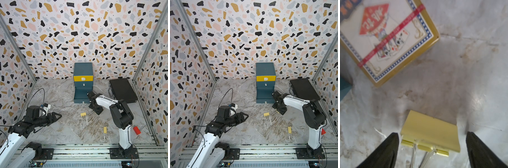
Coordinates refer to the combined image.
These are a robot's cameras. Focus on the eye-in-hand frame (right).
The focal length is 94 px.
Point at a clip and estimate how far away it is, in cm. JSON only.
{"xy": [430, 128], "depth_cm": 8.4}
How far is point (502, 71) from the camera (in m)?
0.079
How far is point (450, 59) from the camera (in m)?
0.079
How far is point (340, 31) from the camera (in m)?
0.061
